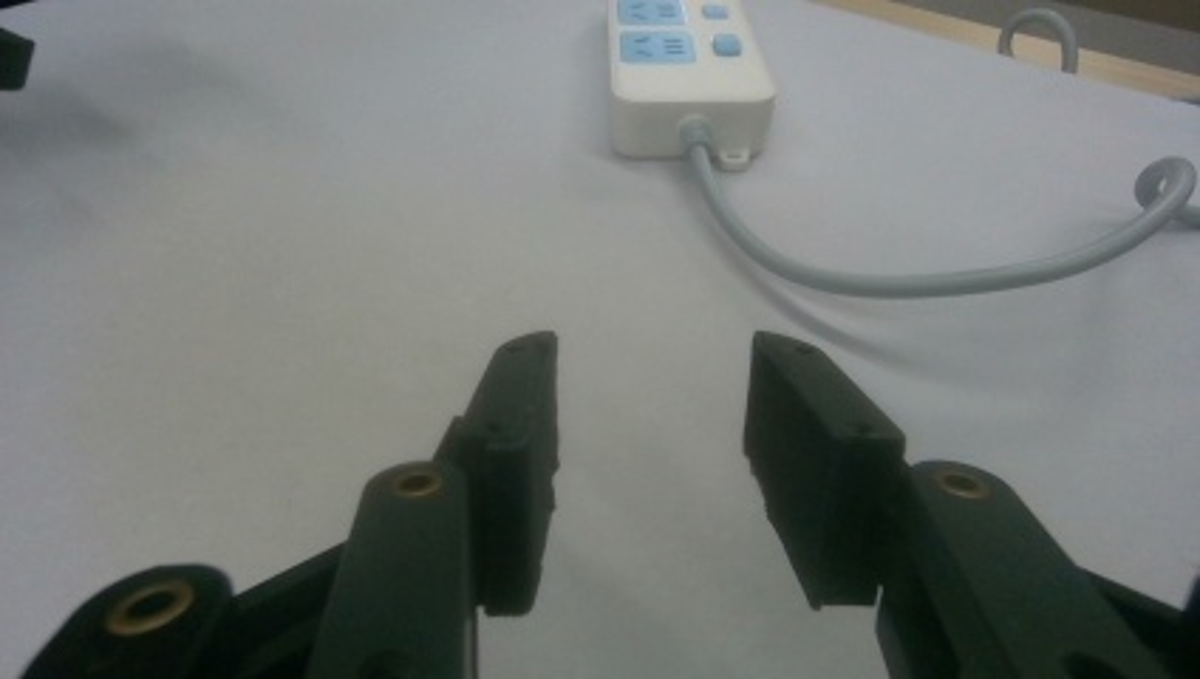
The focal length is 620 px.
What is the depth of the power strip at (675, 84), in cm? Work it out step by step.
Real span: about 7.0 cm
Opposite edges: (612, 84), (774, 84)
Span in the image = 774 - 612 = 162 px
Depth = focal length * real span / span in the image = 620 * 7.0 / 162 = 26.8 cm
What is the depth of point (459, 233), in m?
0.246
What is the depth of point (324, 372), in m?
0.200
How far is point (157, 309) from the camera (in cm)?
21.8
